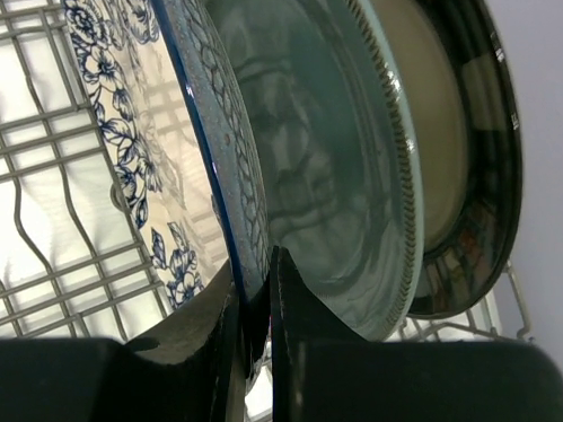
### How far is the surface at (232, 149) from the surface at (69, 82)?
Around 9.6 in, point to point.

### How far is the surface at (2, 79) from the surface at (89, 321)?
Around 6.6 in, point to point.

### How far is the surface at (297, 27) from the surface at (302, 335)?
Around 5.2 in, point to point.

